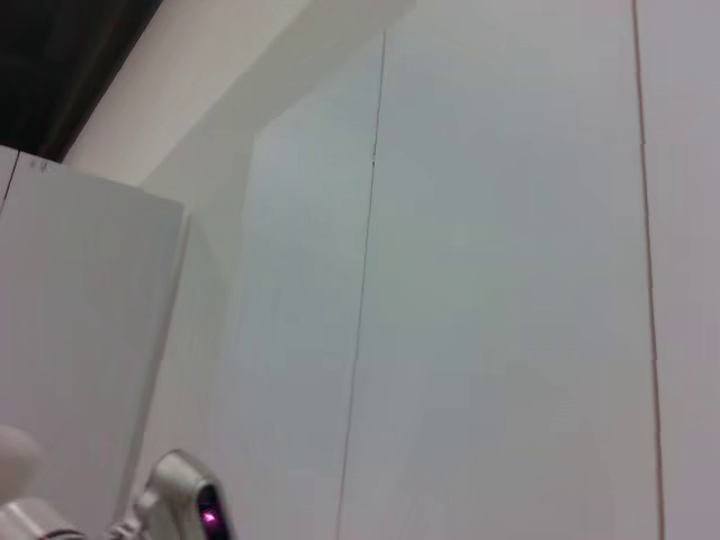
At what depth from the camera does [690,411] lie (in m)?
0.401

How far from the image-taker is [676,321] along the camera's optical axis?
0.418m

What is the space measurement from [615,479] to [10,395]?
125.0 centimetres

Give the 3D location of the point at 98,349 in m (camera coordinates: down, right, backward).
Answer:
(0.158, -0.554, -1.410)

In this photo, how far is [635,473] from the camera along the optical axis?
42.6 centimetres

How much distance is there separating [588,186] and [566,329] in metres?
0.104

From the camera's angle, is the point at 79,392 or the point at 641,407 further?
the point at 79,392

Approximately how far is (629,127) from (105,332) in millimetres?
1215

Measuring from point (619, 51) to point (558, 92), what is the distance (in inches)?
2.15

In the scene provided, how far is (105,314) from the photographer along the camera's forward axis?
1.431 meters

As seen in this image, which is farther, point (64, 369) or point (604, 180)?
point (64, 369)

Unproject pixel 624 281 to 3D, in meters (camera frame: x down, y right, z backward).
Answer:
(0.006, 0.170, -0.455)

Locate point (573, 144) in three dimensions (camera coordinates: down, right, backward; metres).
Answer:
(-0.096, 0.153, -0.513)

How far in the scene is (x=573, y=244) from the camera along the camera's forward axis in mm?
497

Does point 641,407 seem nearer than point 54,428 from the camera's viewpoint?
Yes

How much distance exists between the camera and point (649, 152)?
1.505 ft

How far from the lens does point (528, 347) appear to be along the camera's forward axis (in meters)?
0.522

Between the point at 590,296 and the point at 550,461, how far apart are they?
0.121 m

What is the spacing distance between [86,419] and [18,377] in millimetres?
153

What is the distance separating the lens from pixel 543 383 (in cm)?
50.3

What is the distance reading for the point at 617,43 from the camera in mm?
500
